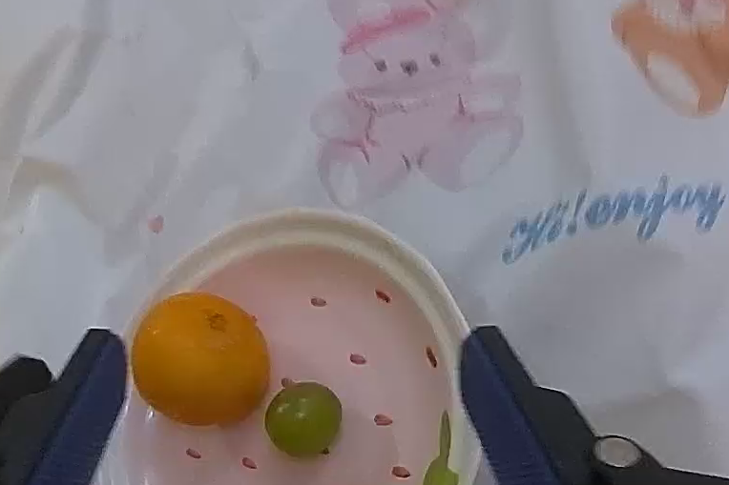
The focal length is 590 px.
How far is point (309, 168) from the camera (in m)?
0.302
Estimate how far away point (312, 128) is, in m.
0.312
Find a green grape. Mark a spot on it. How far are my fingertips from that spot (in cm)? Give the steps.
Where the fingertips would meet: at (298, 348), depth: about 12.9 cm
Green grape: at (302, 423), depth: about 22.7 cm
Ahead = object depth - fingertip depth = 22.7 - 12.9 = 9.8 cm
Right of the fingertips: about 0.3 cm
Down from the fingertips: about 6.0 cm
Total distance = sqrt(ahead^2 + right^2 + down^2) = sqrt(9.8^2 + 0.3^2 + 6.0^2) = 11.5 cm
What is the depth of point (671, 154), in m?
0.192
